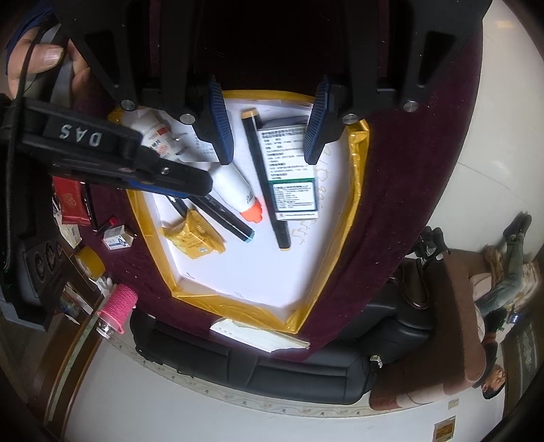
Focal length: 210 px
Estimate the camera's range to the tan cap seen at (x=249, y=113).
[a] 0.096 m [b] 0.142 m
b
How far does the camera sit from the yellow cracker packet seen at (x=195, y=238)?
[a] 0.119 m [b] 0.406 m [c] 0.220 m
c
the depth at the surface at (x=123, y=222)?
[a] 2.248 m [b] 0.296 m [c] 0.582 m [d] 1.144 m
b
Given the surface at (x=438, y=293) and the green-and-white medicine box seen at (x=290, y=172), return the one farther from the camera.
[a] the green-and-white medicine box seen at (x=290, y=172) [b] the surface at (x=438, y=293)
b
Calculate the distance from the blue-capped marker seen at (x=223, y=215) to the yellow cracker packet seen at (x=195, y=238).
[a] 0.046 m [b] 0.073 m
a
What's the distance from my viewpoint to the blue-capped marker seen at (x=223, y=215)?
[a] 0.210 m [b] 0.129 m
a
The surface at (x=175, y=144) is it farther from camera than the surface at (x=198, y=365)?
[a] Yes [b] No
b
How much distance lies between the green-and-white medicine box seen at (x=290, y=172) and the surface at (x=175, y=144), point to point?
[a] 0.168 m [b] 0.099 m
b
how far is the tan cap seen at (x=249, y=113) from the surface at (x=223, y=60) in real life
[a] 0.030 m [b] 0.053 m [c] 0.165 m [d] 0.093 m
b
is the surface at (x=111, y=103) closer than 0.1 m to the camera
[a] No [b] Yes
a
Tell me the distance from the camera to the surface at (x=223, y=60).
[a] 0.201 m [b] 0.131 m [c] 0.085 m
b
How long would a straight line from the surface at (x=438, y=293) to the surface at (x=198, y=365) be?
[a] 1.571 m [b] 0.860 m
a
